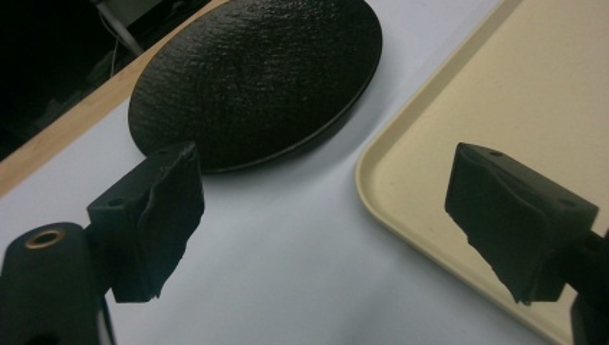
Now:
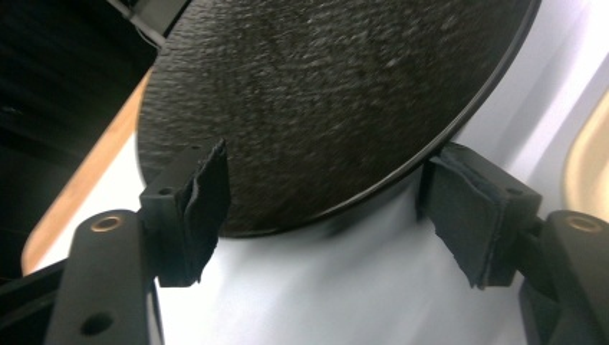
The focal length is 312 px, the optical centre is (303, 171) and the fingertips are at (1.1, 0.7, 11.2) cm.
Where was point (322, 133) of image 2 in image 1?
[259, 128]
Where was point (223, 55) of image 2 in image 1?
[203, 68]
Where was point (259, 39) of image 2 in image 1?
[230, 65]
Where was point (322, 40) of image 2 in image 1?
[270, 76]
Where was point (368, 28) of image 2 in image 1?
[297, 76]
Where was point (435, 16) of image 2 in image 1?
[330, 80]
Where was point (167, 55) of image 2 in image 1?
[160, 58]
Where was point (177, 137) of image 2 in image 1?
[161, 115]
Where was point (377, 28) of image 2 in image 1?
[302, 77]
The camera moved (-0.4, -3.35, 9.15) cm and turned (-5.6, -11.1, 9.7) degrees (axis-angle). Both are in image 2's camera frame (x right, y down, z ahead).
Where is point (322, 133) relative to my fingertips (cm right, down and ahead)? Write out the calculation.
Same point in image 1: (259, 128)
Lens distortion: small
Without the rotation = (259, 128) rotated by (5.6, 11.1, -9.7) degrees = (310, 100)
Parallax in y = 100 − 133 = -33 px
Pixels from centre = 100 − 171 = -71 px
Depth = (focal length × move down − pixels from centre × move ahead) ÷ parallax = (312 × (-3.35) − (-71) × 9.15) ÷ (-33) = (-1045.2 − (-649.65)) ÷ (-33) = -395.55 ÷ (-33) = 12.0 cm
Right of the camera = (x − centre x) × depth ÷ focal length = (322 − 303) × 12.0 ÷ 312 = 0.7 cm
Down from the camera = (y − centre y) × depth ÷ focal length = (133 − 171) × 12.0 ÷ 312 = -1.5 cm
From the fingertips = (right, down, depth) − fingertips = (0.7, -1.5, 12.0) − (1.1, 0.7, 11.2) = (-0.4, -2.2, 0.8) cm
Is that point where the fingertips would close? maybe
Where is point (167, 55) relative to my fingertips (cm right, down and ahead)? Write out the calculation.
Same point in image 1: (160, 58)
Lens distortion: small
Without the rotation = (160, 58) rotated by (5.6, 11.1, -9.7) degrees = (206, 52)
Parallax in x = 206 − 167 = 39 px
Pixels from centre = 206 − 303 = -97 px
Depth = (focal length × move right − pixels from centre × move ahead) ÷ parallax = (312 × (-0.4) − (-97) × 9.15) ÷ 39 = (-124.8 − (-887.55)) ÷ 39 = 762.75 ÷ 39 = 19.6 cm
Right of the camera = (x − centre x) × depth ÷ focal length = (167 − 303) × 19.6 ÷ 312 = -8.5 cm
Down from the camera = (y − centre y) × depth ÷ focal length = (55 − 171) × 19.6 ÷ 312 = -7.3 cm
From the fingertips = (right, down, depth) − fingertips = (-8.5, -7.3, 19.6) − (1.1, 0.7, 11.2) = (-9.6, -8.0, 8.4) cm
Is that point where the fingertips would close? no
